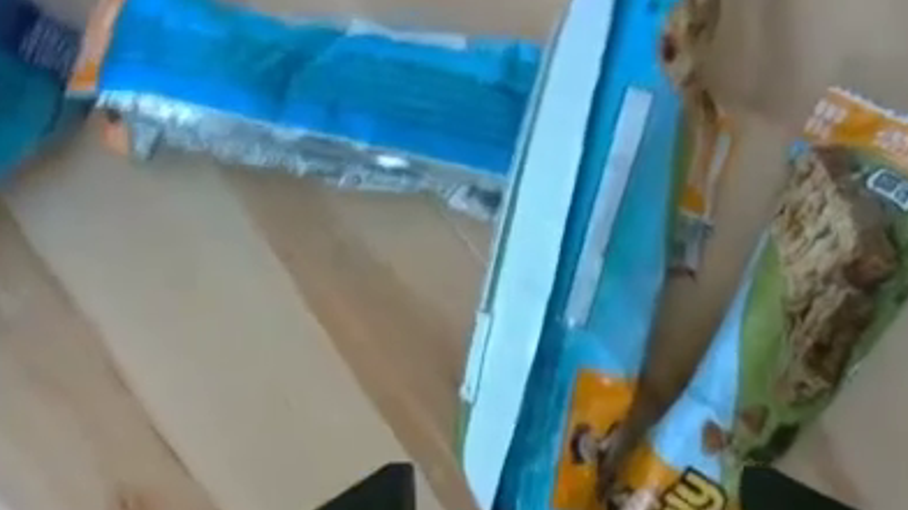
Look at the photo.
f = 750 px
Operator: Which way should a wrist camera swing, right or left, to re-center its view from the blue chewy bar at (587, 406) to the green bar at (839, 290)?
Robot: right
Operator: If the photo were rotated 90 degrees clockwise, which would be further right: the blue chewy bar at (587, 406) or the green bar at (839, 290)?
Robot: the green bar
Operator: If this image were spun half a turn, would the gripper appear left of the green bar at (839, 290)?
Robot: no
